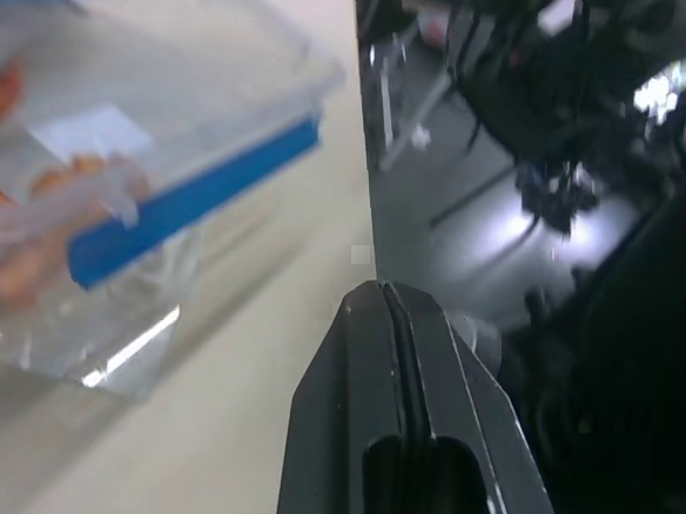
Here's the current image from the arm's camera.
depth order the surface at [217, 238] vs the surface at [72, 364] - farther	The surface at [217, 238].
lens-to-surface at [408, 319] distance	7 cm.
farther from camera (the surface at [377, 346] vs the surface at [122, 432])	The surface at [122, 432].
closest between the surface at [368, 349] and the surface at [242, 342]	The surface at [368, 349].
